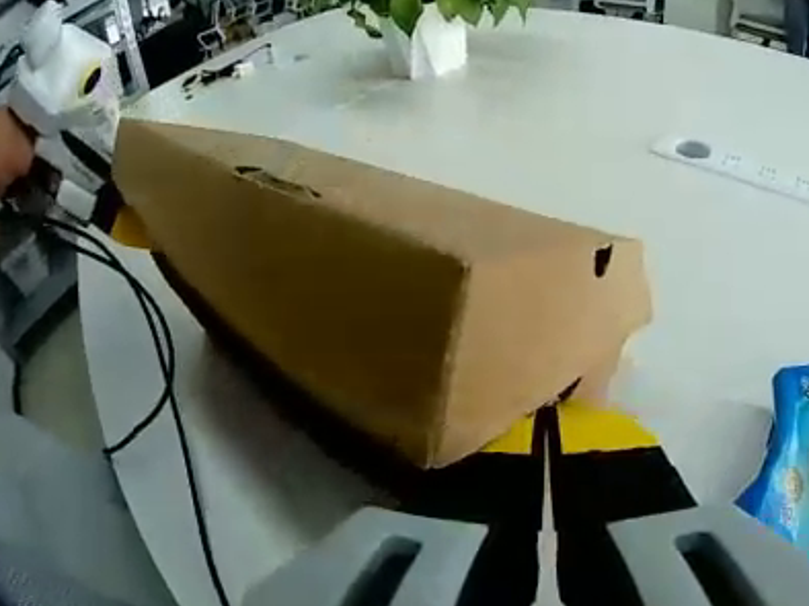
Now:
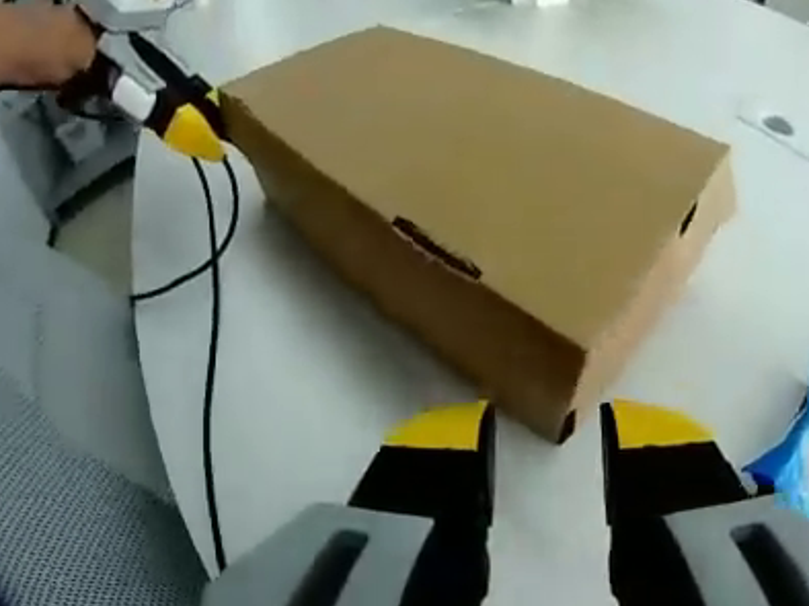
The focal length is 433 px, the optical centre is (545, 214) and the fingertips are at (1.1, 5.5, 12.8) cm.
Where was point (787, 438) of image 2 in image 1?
[759, 476]
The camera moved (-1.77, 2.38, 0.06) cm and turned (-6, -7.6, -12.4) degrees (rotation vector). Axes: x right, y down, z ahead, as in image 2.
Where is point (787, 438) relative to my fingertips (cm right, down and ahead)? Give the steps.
In image 1: (759, 476)
Lens distortion: too large to triangulate
Estimated depth ≈ 15.6 cm
Right of the camera ≈ 11.1 cm
Down from the camera ≈ 10.3 cm
From the fingertips = (right, down, depth) - fingertips = (11.1, 10.3, 15.6) - (1.1, 5.5, 12.8) = (10.0, 4.8, 2.8) cm
If I closed now, would that point be between the fingertips? no
